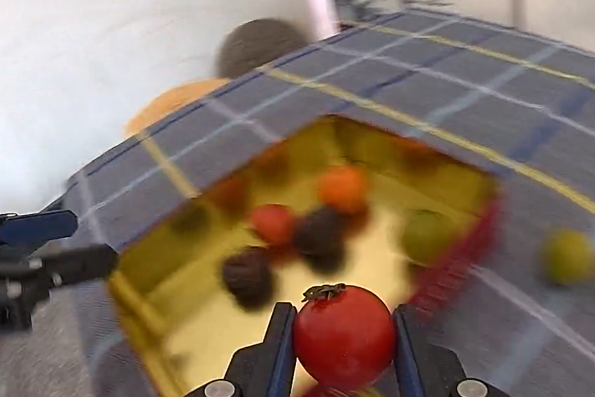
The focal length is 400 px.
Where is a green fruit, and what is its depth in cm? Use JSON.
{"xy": [429, 232], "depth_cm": 24.3}
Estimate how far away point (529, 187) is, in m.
0.296
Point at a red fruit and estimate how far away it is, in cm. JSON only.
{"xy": [272, 223], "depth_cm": 28.3}
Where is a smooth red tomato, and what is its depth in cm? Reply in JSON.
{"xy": [343, 333], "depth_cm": 10.0}
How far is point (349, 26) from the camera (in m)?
1.707
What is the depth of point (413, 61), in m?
0.515
